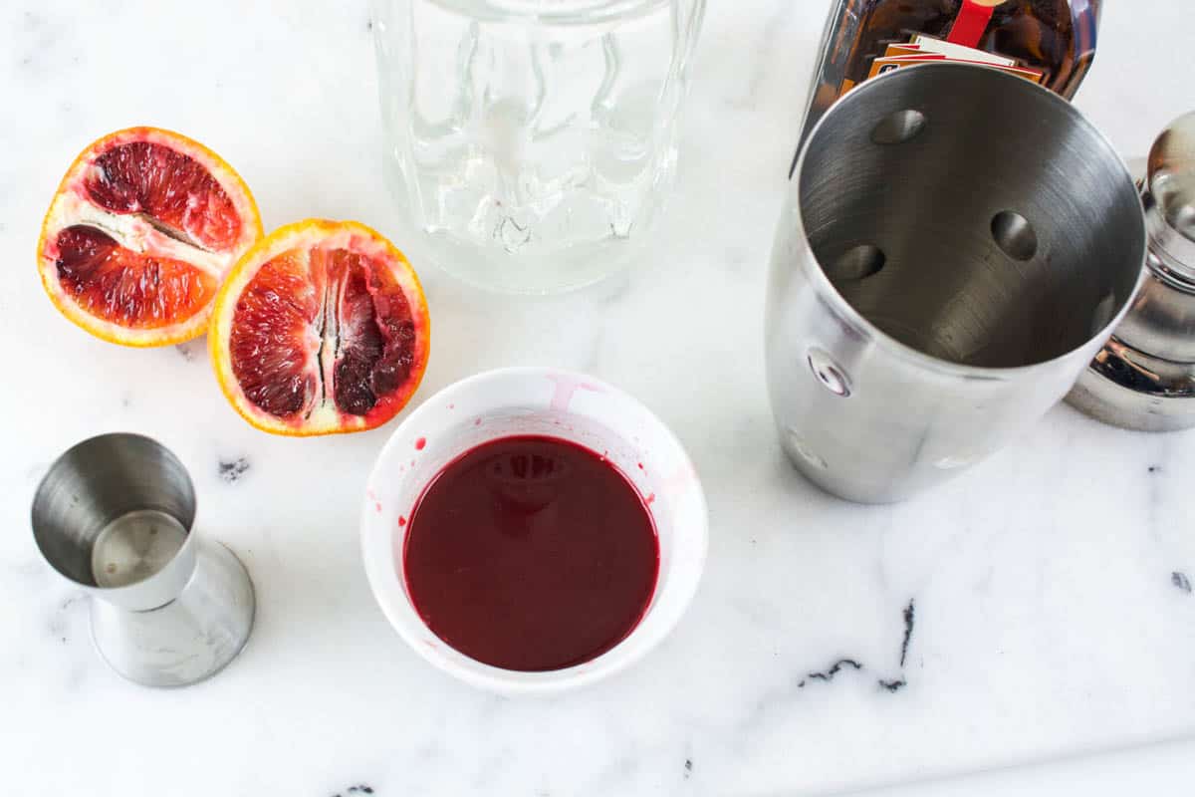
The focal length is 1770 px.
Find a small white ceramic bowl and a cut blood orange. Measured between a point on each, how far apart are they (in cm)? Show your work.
Small white ceramic bowl: pixel (550, 418), depth ~ 53.1 cm
Cut blood orange: pixel (144, 237), depth ~ 55.5 cm
Offset in the image plane ~ 13.9 cm
Depth offset = 55.5 - 53.1 = 2.4 cm
Distance = sqrt(offset in the image plane**2 + depth offset**2) = sqrt(13.9**2 + 2.4**2) = 14.1 cm
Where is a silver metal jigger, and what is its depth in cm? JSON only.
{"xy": [142, 561], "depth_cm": 50.2}
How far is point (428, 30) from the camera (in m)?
0.56
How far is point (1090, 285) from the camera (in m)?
0.51
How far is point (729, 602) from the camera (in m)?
0.54
